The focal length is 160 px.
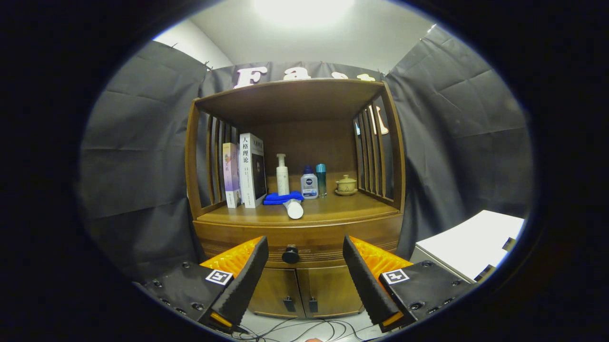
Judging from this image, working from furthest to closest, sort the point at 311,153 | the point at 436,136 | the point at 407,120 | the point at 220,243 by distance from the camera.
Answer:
the point at 407,120 > the point at 436,136 > the point at 311,153 > the point at 220,243

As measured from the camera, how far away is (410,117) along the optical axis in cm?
101.7

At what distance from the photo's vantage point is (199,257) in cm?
67.8

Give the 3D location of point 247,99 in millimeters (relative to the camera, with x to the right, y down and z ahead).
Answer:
(-186, -272, 391)

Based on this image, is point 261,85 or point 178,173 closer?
point 261,85

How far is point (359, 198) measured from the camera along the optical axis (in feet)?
1.697

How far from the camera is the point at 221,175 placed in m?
0.491

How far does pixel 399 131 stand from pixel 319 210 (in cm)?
31.6

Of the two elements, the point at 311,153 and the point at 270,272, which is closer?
the point at 270,272

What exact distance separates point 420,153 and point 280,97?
1.033 metres

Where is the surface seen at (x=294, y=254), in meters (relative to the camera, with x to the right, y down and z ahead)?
(-0.030, 0.189, 0.293)

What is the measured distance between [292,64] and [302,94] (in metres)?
1.578

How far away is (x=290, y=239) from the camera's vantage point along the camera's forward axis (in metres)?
0.321

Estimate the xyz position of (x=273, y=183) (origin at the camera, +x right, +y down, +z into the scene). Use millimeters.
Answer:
(-153, 31, 678)

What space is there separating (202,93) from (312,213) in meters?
1.408

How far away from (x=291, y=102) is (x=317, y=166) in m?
0.284

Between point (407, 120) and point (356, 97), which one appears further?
point (407, 120)

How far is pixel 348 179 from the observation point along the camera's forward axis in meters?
0.586

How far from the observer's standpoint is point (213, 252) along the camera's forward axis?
1.060 feet

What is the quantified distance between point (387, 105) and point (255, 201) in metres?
0.511

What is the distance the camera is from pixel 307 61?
4.564 ft

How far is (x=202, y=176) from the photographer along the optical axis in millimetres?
794

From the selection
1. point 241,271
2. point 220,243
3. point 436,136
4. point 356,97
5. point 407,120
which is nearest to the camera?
point 241,271
